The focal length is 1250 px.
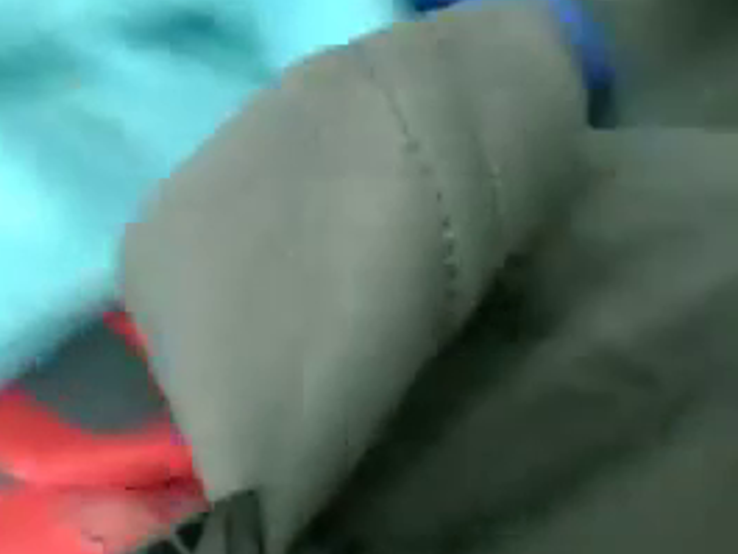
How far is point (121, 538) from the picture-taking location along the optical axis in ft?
0.663

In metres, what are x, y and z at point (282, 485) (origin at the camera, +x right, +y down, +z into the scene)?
(-0.010, 0.023, 0.140)

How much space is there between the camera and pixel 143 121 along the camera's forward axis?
0.722 feet

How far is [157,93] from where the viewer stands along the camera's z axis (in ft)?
0.739

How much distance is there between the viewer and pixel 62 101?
21.8 centimetres

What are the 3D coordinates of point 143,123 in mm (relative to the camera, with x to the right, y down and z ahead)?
(-40, -27, 220)

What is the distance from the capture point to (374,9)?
0.791ft

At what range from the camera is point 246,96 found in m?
0.230

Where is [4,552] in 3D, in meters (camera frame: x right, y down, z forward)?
(-0.057, 0.043, 0.195)

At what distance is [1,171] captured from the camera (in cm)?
20.1

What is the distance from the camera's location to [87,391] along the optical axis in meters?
0.205

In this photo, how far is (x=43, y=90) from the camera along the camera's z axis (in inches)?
8.70
